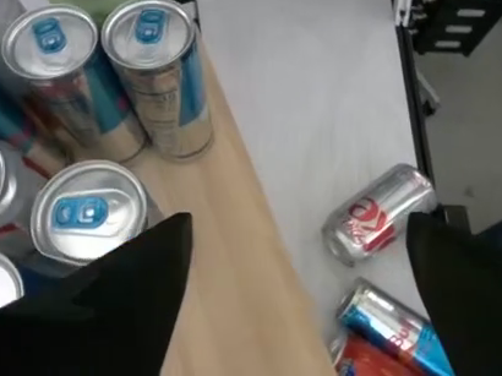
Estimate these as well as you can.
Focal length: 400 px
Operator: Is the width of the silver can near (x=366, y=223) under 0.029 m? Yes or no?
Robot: No
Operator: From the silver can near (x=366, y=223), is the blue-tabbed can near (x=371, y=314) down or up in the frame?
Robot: Down
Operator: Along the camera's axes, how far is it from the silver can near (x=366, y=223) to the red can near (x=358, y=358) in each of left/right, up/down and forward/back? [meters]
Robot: 0.019 m to the left, then 0.117 m down, then 0.044 m back
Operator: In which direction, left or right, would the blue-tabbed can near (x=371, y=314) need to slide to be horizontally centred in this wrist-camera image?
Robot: Left
